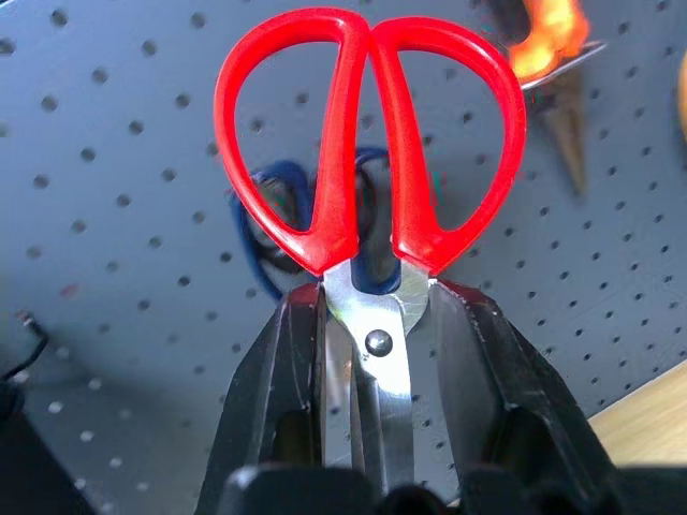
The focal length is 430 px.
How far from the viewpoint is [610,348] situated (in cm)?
32.0

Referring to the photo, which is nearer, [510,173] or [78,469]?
[510,173]

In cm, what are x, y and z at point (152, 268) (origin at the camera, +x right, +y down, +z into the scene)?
(-10.2, 0.5, 22.7)

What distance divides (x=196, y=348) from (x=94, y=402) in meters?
0.069

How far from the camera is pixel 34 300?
22.0cm

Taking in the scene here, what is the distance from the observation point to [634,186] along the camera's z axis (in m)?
0.269

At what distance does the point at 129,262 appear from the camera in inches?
8.78

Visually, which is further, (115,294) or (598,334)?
(598,334)

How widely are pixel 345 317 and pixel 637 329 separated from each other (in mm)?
319

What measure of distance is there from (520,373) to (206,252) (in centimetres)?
19.1

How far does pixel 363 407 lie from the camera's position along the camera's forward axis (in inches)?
3.69

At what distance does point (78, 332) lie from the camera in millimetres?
231

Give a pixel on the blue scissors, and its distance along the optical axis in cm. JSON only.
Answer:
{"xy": [365, 214], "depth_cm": 23.2}

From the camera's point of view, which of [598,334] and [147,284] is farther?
[598,334]

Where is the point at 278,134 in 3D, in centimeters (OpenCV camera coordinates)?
(-3.3, -6.4, 21.4)

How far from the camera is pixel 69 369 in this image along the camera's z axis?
0.779 feet

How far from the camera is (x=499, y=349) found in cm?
7.4

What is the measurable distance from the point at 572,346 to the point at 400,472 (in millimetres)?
271
